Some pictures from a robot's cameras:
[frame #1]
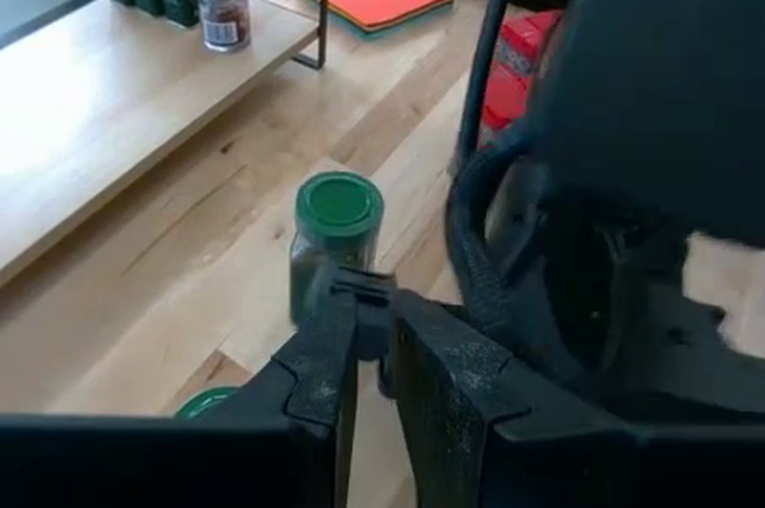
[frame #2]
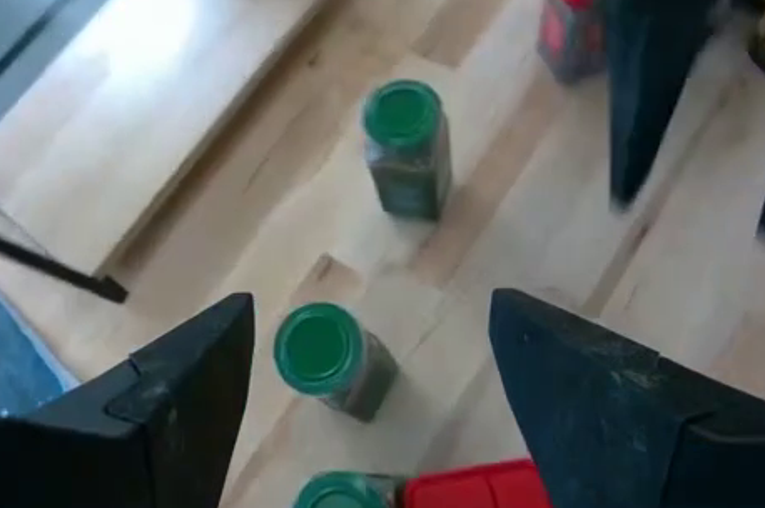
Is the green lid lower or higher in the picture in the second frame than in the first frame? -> lower
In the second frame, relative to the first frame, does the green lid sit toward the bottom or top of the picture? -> bottom
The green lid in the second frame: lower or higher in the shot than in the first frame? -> lower
